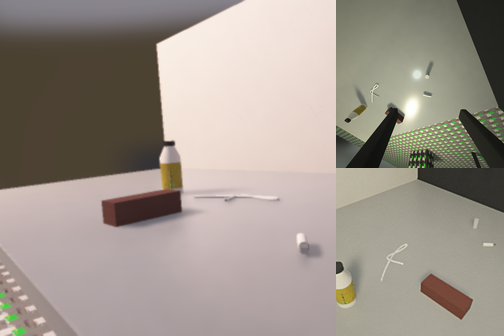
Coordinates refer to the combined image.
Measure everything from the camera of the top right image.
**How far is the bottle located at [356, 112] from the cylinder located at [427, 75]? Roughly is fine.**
56 cm

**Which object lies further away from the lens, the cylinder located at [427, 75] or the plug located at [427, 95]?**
the plug

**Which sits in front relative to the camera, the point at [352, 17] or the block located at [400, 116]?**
the point at [352, 17]

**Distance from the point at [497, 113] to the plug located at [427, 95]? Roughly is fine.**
151 cm

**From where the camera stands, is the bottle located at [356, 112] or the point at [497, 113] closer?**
the bottle located at [356, 112]

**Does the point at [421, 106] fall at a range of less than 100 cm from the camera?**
yes

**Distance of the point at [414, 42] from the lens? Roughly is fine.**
28 cm

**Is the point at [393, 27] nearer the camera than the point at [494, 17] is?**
no

